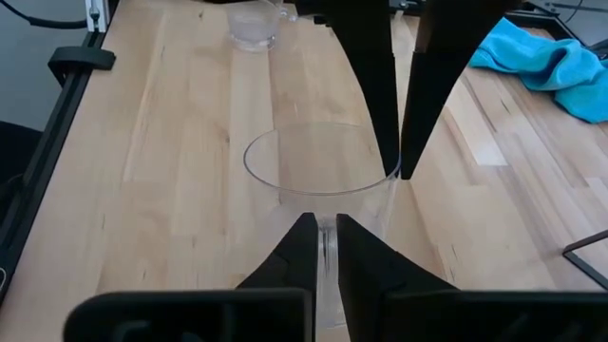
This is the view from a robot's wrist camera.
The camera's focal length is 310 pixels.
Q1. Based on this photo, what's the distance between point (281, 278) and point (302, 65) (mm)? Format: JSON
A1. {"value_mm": 374}

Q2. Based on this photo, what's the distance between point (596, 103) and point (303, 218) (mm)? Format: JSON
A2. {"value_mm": 539}

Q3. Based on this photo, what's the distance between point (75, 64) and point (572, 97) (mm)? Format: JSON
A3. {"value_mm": 636}

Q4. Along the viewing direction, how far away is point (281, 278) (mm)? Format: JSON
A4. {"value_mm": 62}

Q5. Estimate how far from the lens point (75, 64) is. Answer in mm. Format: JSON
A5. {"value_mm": 330}

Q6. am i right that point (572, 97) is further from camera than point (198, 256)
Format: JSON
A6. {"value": true}

